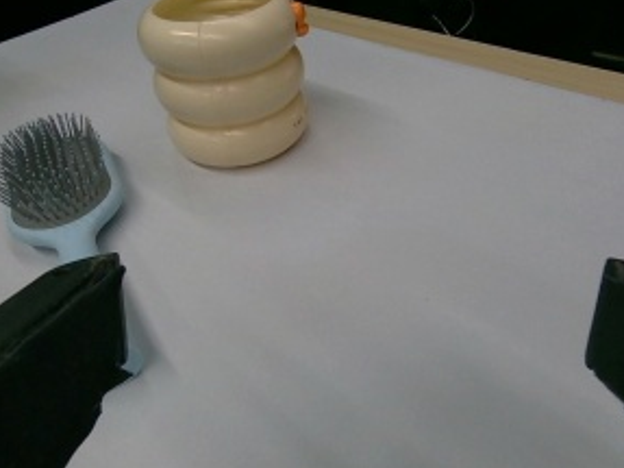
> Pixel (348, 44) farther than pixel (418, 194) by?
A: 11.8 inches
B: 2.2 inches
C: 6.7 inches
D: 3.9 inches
C
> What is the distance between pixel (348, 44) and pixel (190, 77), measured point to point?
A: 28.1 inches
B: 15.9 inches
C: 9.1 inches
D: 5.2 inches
C
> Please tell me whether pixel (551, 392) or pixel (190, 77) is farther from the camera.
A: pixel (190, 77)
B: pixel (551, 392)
A
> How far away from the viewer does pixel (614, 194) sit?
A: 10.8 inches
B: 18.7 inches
A
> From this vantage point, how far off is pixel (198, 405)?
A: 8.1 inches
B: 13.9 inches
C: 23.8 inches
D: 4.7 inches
A
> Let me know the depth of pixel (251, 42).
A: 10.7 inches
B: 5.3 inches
A
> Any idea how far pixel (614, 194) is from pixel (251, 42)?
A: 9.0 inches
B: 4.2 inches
A
